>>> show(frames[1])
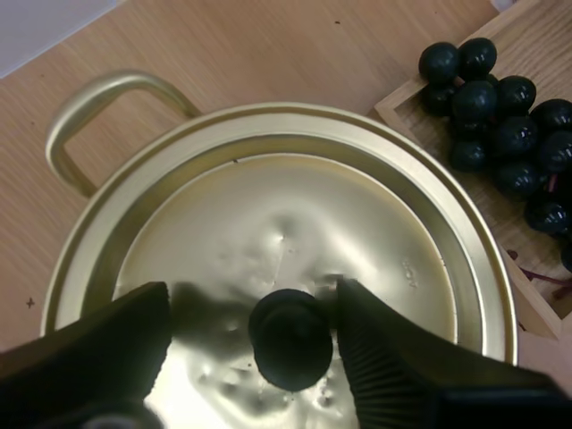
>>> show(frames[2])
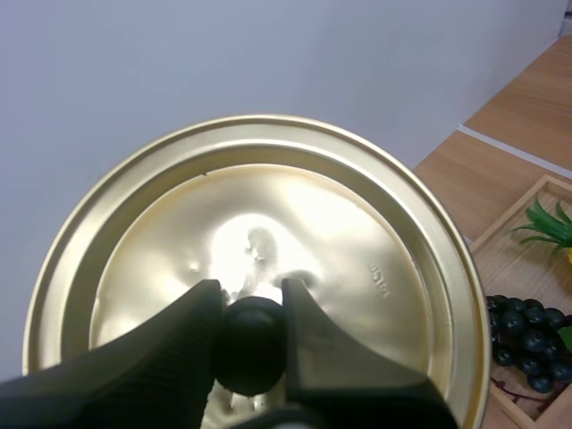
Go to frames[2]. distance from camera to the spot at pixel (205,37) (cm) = 24.2
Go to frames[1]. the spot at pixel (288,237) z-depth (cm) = 12.7
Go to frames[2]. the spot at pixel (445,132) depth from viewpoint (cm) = 55.3
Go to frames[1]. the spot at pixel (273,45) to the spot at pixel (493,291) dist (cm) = 17.8
